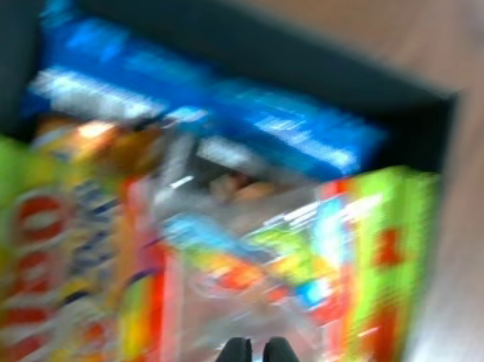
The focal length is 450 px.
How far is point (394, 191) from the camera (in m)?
0.19
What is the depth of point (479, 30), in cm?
30.1
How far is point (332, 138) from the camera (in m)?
0.21
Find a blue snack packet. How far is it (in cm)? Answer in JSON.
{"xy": [110, 77], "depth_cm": 18.9}
